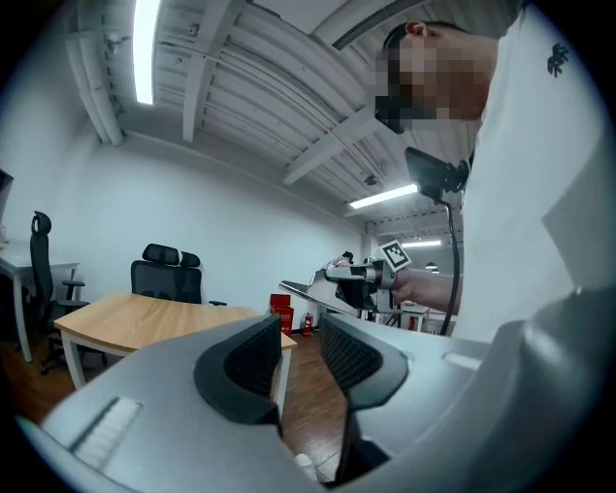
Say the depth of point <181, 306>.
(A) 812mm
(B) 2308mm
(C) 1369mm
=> A
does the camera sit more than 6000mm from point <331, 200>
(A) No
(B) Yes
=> A
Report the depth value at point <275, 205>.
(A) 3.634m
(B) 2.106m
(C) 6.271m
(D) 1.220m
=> B
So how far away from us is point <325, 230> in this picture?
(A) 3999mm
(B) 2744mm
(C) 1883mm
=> B
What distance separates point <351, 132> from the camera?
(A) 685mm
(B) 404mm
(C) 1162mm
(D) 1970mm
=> C
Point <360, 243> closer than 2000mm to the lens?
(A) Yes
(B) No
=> B
